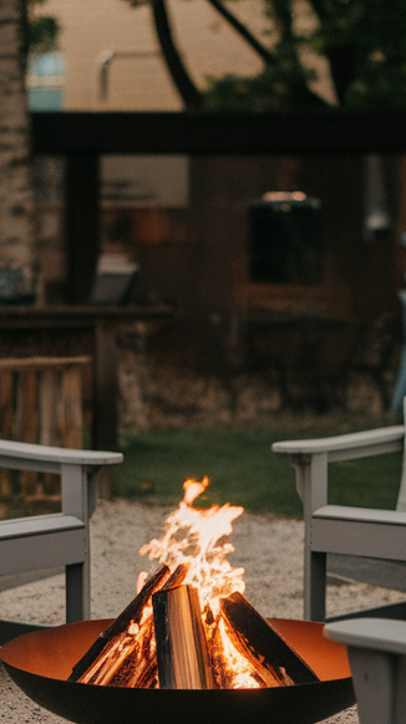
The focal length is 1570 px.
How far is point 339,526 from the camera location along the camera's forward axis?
4505 mm

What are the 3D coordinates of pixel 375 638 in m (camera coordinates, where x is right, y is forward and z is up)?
(0.25, 2.29, -0.41)

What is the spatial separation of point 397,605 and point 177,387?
685 centimetres

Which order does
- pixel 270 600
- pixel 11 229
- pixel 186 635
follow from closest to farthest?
pixel 186 635, pixel 270 600, pixel 11 229

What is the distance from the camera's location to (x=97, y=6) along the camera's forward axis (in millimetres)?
14290

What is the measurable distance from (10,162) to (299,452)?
4.89 metres

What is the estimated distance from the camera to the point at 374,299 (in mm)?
11830

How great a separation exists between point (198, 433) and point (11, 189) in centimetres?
246

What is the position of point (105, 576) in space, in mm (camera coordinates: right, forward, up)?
(-384, 6129, -843)

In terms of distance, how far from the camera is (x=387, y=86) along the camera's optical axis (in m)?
12.6

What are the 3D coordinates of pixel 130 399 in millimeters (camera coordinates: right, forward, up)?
(-503, 10862, -264)

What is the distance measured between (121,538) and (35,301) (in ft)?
6.33

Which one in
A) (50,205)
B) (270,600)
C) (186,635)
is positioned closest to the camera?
(186,635)

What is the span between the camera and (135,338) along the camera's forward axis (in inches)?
426

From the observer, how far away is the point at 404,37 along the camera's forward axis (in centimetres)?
1257

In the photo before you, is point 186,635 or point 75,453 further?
point 75,453

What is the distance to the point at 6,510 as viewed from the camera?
7.44m

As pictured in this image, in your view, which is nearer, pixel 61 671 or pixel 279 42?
pixel 61 671

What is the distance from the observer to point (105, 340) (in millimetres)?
8447

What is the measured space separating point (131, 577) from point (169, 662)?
2826 millimetres

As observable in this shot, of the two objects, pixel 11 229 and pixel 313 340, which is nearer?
pixel 11 229

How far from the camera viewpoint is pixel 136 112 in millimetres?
11486

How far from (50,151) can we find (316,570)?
23.8 ft
